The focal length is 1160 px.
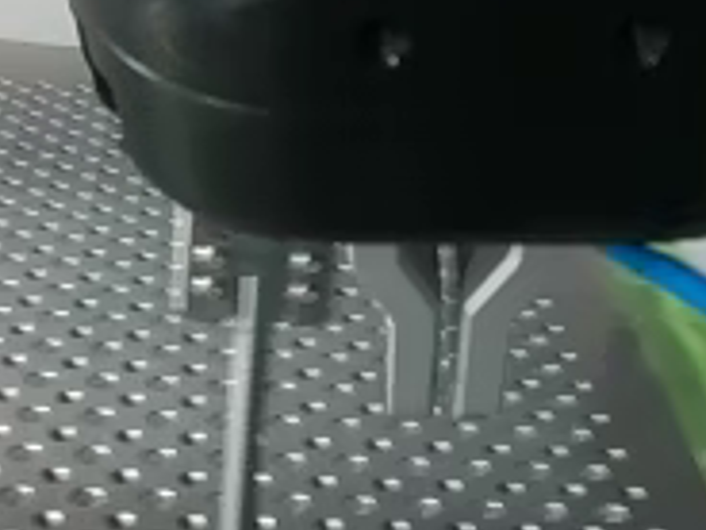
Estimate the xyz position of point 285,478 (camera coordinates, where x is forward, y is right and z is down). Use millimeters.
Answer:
(356, -21, 66)

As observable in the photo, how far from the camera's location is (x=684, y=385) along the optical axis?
0.432 m

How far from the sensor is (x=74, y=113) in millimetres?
592

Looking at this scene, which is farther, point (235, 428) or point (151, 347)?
point (151, 347)

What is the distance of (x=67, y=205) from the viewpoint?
50.2 cm

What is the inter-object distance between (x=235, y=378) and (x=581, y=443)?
0.178 m

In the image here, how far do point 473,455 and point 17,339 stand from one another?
163 mm

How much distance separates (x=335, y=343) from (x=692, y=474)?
133 millimetres

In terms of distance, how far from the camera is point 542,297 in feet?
1.575

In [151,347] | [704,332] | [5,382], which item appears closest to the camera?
[5,382]

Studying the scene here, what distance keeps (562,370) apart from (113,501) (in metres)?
0.177

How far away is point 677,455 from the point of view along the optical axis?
39.1 centimetres

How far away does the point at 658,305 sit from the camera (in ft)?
1.594

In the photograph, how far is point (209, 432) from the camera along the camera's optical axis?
371 millimetres

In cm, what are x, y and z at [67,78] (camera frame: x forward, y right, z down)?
(63.4, -15.4, -10.0)

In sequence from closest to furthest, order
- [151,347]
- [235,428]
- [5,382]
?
1. [235,428]
2. [5,382]
3. [151,347]

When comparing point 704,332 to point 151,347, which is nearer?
point 151,347

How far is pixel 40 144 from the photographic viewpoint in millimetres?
555

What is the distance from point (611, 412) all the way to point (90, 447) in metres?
0.181

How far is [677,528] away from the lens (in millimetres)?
357

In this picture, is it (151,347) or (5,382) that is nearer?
(5,382)

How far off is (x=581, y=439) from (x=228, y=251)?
20.6 centimetres

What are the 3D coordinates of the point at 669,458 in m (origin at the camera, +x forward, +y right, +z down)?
(0.389, 0.106, 0.065)
